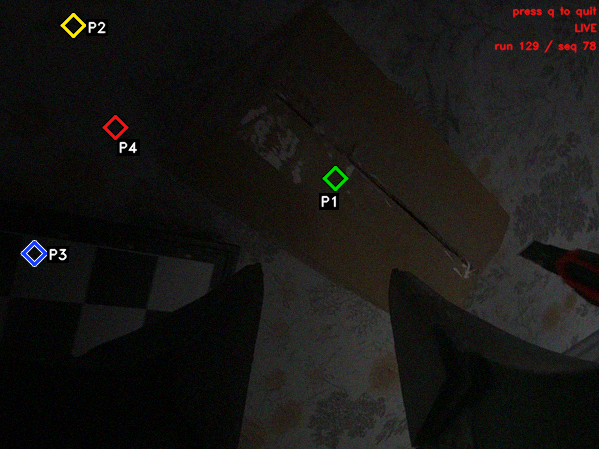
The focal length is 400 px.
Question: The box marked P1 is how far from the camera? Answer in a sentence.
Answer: Along the camera's viewing axis, the box marked P1 is 188 millimetres out.

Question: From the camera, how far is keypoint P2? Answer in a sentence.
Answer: Keypoint P2 appears at a camera distance of 244 millimetres.

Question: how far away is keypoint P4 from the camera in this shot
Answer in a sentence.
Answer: Keypoint P4 appears at a camera distance of 260 millimetres.

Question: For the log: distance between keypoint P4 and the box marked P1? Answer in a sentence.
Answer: Between keypoint P4 and the box marked P1, the distance is 155 millimetres.

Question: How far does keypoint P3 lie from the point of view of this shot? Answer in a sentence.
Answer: As far as I can tell, keypoint P3 is 236 millimetres from the camera.

